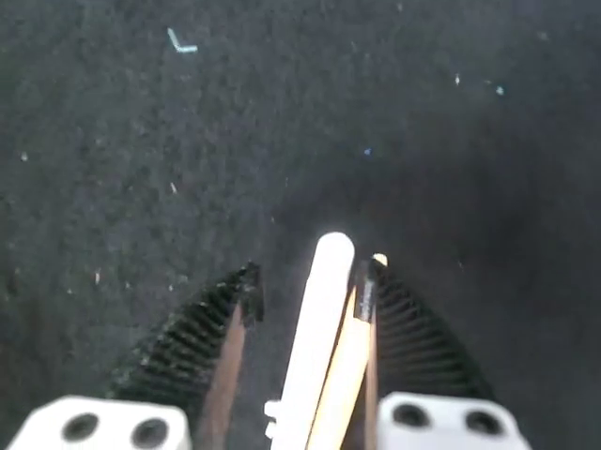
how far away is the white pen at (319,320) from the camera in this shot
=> 0.131 m.
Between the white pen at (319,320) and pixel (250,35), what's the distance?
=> 0.083 m.
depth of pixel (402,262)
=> 0.127 m.
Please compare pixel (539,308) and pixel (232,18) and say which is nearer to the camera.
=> Pixel (232,18).
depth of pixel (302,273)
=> 0.129 m.
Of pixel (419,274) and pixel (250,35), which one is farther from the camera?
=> Pixel (419,274).
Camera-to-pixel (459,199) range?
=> 0.119 m.
